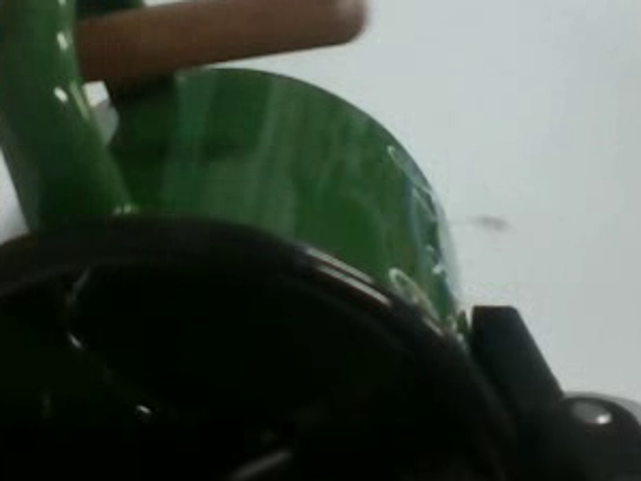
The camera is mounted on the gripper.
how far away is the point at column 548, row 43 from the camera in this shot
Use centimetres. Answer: 49 cm
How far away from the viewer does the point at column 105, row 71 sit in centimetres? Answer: 17 cm
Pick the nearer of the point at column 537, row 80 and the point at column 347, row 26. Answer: the point at column 347, row 26
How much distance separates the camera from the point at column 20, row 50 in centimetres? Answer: 15 cm
